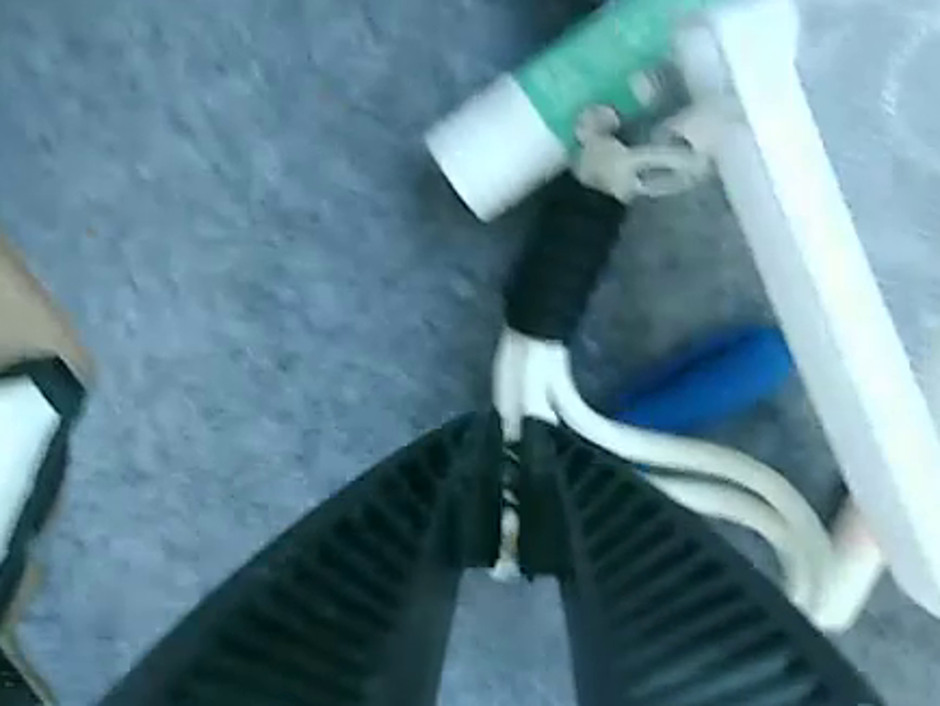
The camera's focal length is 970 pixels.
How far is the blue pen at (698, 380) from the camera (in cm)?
20.5
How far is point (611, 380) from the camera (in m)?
0.21
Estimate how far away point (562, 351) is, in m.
0.20
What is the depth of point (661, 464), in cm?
20.6
